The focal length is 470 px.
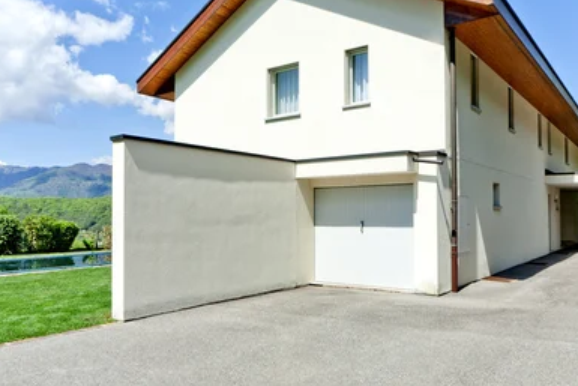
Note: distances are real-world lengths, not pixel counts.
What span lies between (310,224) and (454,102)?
14.3 feet

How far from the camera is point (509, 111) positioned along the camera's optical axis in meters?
14.1

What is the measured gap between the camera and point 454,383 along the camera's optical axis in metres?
4.63

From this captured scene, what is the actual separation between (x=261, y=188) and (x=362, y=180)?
7.64ft

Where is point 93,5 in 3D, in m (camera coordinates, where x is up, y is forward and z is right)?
(8.30, 21.22, -8.57)

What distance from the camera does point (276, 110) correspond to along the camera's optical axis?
12246 mm

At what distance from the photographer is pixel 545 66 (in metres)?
12.3

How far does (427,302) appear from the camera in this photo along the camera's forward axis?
887 cm

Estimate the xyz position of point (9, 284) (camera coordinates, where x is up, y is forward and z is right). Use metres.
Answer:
(-2.26, 12.14, -6.89)

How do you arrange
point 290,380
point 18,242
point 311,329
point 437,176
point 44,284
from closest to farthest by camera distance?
1. point 290,380
2. point 311,329
3. point 437,176
4. point 44,284
5. point 18,242

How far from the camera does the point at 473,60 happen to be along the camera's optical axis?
11401 millimetres

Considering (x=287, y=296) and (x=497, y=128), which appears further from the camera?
(x=497, y=128)

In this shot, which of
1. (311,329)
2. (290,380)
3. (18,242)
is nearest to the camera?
(290,380)

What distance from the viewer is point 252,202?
1009 centimetres

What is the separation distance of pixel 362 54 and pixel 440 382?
797 centimetres

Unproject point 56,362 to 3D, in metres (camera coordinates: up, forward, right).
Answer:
(-1.96, 5.65, -2.68)

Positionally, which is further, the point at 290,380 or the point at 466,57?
the point at 466,57

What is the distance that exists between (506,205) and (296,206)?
22.0ft

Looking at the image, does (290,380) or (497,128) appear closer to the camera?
(290,380)

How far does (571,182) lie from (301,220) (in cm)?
1359

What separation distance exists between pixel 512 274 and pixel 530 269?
1473 mm

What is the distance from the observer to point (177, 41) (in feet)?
44.4

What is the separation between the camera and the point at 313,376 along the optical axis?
495 cm
